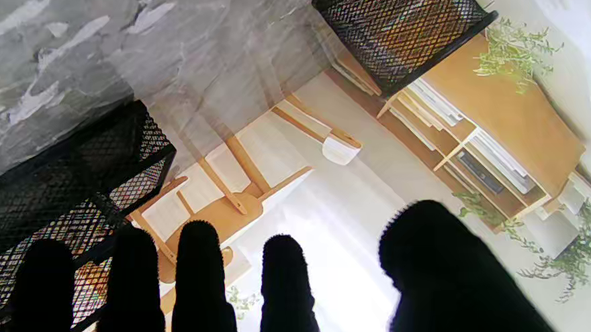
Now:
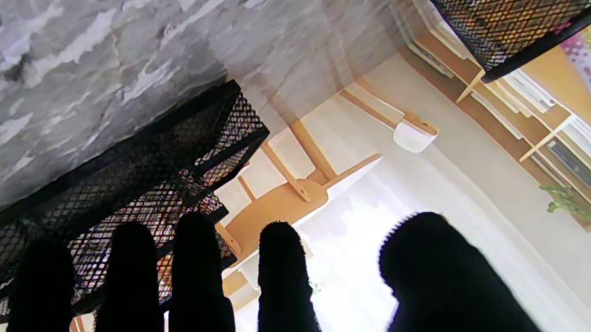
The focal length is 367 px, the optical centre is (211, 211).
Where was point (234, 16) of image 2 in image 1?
[120, 41]
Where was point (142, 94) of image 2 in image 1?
[32, 116]
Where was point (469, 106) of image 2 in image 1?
[388, 121]
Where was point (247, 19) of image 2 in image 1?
[136, 44]
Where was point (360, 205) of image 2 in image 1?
[293, 217]
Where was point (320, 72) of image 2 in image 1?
[241, 90]
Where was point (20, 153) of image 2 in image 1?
out of view
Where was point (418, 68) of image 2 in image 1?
[343, 86]
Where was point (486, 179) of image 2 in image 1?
[406, 188]
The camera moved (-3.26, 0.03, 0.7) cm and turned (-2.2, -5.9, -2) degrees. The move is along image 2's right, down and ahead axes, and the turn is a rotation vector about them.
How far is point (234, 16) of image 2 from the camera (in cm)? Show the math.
Same point in image 1: (120, 41)
Lens distortion: small
Without the rotation = (120, 41) rotated by (2.2, 5.9, 2) degrees = (164, 25)
Disparity in x = 164 - 234 = -70 px
Pixels from centre = 164 - 211 = -47 px
Depth = (focal length * move right - pixels from centre * move ahead) / disparity = (367 * (-3.26) - (-47) * 0.7) / (-70) = (-1196.42 - (-32.9)) / (-70) = -1163.52 / (-70) = 16.6 cm
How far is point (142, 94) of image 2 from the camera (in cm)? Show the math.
Same point in image 1: (32, 116)
Lens distortion: small
Without the rotation = (32, 116) rotated by (2.2, 5.9, 2) degrees = (79, 100)
Disparity in x = 79 - 142 = -63 px
Pixels from centre = 79 - 211 = -132 px
Depth = (focal length * move right - pixels from centre * move ahead) / disparity = (367 * (-3.26) - (-132) * 0.7) / (-63) = (-1196.42 - (-92.4)) / (-63) = -1104.02 / (-63) = 17.5 cm
